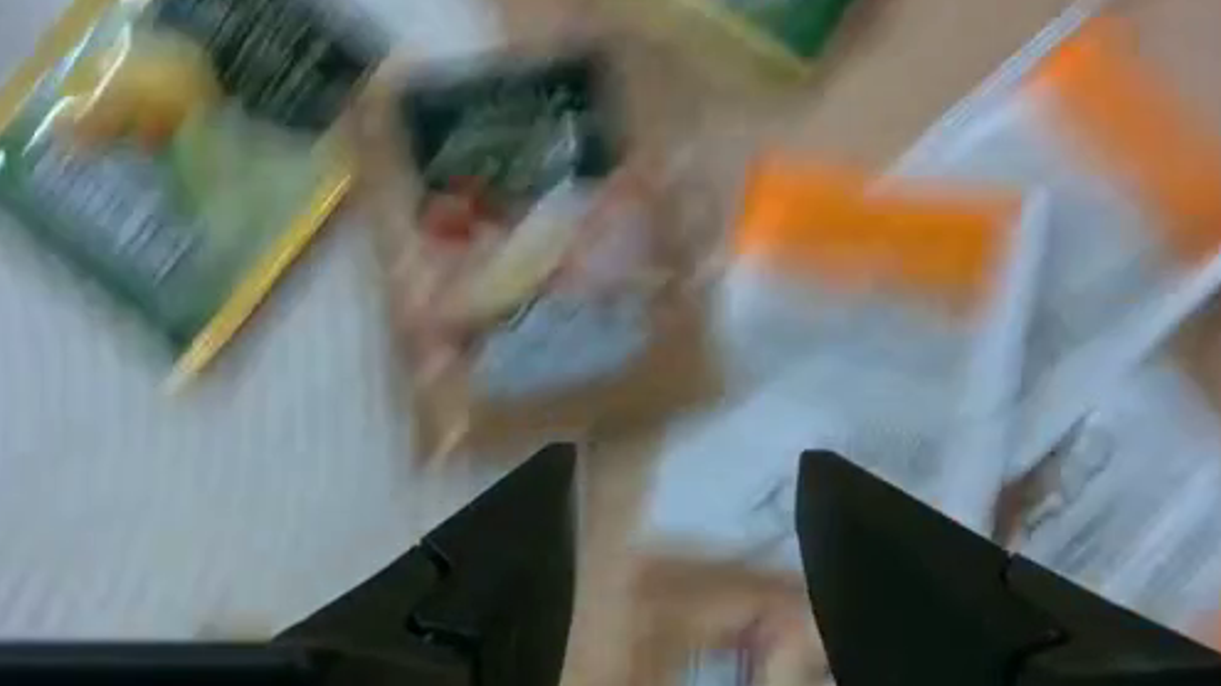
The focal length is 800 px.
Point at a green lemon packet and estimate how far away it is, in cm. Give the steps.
Location: (151, 149)
Edge pixels: (59, 22), (311, 233)
Apparent size = sqrt((311 - 59)^2 + (233 - 22)^2) = 329 px
True size ≈ 7.1 cm
Distance from the camera = focal length * true size / apparent size = 800 * 7.1 / 329 = 17.3 cm
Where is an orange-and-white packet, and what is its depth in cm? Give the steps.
Location: (1079, 129)
Edge pixels: (944, 116), (1156, 344)
Apparent size = sqrt((1156 - 944)^2 + (344 - 116)^2) = 311 px
True size ≈ 7.3 cm
Distance from the camera = focal length * true size / apparent size = 800 * 7.3 / 311 = 18.8 cm
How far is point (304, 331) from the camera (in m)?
0.17
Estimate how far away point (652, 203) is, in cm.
18.0
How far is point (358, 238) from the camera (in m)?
0.17
